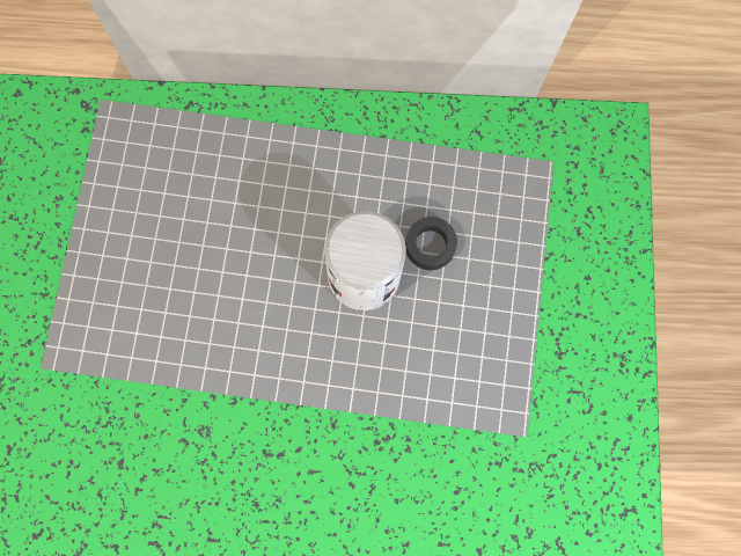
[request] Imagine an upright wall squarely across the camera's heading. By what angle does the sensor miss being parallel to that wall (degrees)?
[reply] 77
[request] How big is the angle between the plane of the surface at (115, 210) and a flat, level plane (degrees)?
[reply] 0
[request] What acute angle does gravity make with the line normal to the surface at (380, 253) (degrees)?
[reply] 0
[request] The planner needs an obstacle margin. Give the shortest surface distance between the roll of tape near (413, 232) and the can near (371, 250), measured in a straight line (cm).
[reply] 1.3
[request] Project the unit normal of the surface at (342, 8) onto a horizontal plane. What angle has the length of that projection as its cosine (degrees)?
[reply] 0
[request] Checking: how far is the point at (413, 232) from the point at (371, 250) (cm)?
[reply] 11.0
